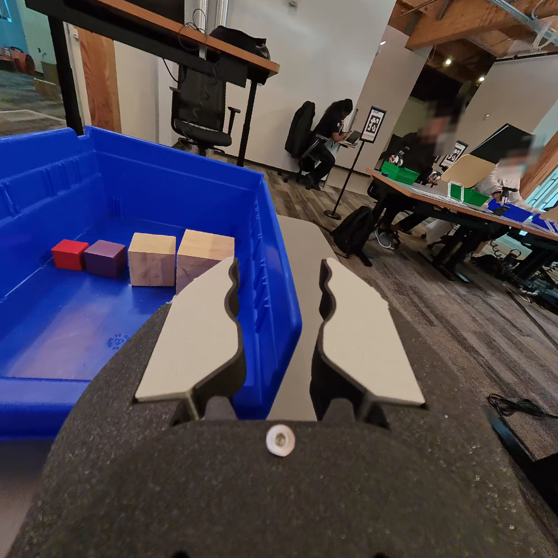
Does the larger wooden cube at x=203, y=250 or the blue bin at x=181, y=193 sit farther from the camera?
The more distant is the blue bin.
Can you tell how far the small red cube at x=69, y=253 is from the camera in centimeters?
21.4 cm from the camera.
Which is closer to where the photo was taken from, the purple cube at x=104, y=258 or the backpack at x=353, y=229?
Going with the purple cube.
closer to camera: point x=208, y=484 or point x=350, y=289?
Point x=208, y=484 is closer to the camera.
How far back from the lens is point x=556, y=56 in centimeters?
Approximately 404.2 cm.
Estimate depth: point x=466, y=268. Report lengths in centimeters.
Around 288.1 cm.
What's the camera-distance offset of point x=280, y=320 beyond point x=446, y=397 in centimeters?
Approximately 6.5 cm.
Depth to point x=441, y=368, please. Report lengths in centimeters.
Close to 6.9 cm.
